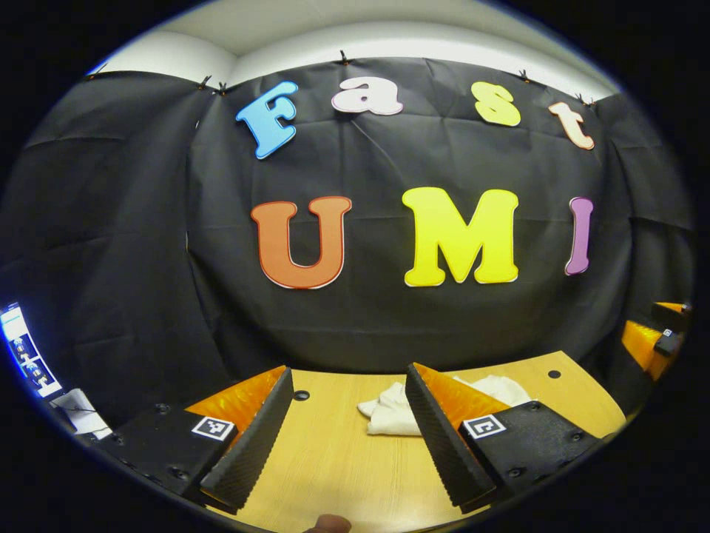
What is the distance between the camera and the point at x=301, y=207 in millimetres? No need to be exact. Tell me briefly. I'd say 728 mm.
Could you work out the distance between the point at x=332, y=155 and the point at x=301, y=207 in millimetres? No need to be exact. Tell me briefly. ~224 mm
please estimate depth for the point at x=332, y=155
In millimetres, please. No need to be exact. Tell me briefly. Depth: 703 mm.
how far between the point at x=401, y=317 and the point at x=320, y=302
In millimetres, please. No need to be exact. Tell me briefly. About 266 mm.
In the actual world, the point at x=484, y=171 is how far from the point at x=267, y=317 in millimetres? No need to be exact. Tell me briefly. My estimate is 935 mm.
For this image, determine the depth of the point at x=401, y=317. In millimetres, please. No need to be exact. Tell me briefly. It's 730 mm away.
